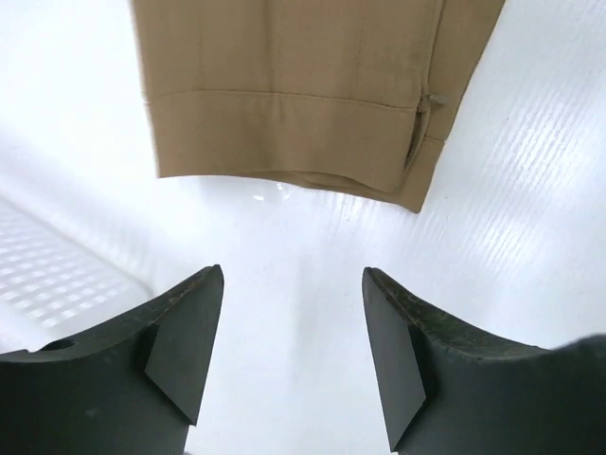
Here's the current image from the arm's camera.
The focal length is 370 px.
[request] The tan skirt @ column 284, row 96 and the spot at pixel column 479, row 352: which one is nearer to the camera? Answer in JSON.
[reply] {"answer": "spot at pixel column 479, row 352"}
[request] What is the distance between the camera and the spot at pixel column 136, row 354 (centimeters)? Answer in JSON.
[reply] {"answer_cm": 7.2}
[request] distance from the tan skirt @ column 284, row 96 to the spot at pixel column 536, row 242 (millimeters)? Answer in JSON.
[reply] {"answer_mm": 168}
